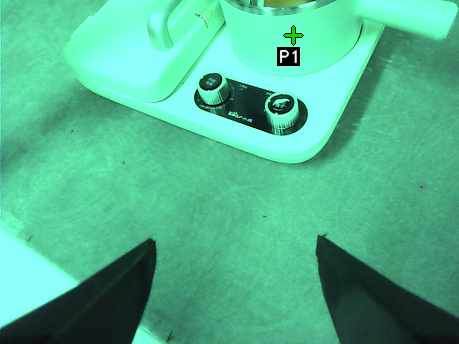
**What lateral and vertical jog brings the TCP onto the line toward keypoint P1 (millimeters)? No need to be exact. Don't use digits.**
Right by fifty-six millimetres, up by eighty-one millimetres

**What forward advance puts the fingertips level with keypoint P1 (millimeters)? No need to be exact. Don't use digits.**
Two hundred thirty-eight millimetres

